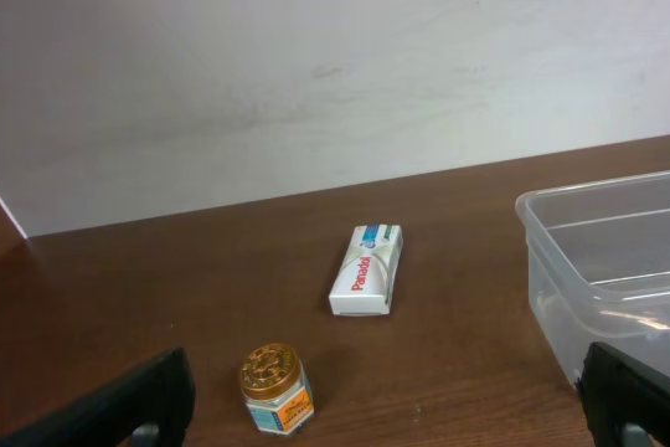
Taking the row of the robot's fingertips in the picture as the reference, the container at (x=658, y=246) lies above it.
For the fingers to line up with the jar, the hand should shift 7.1 cm left.
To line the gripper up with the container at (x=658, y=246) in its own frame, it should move 22.8 cm right and 9.5 cm down.
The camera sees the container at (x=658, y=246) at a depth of 34.1 cm.
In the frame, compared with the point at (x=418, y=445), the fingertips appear higher.
